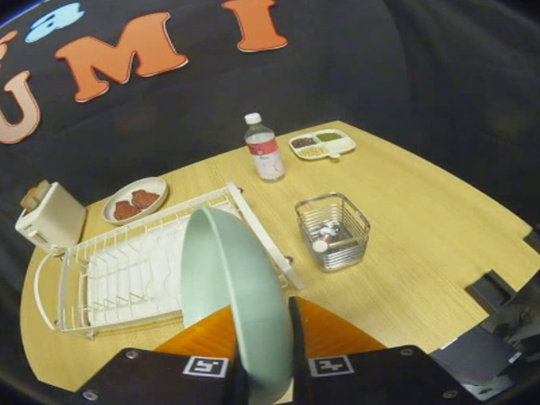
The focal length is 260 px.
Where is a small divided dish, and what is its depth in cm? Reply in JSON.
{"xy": [321, 144], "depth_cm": 63.5}
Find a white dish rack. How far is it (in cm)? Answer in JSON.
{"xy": [119, 282], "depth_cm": 44.6}
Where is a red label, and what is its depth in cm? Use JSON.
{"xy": [265, 148], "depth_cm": 50.6}
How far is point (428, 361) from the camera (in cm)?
6.0
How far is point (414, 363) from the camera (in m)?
0.061
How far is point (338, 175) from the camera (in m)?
0.553
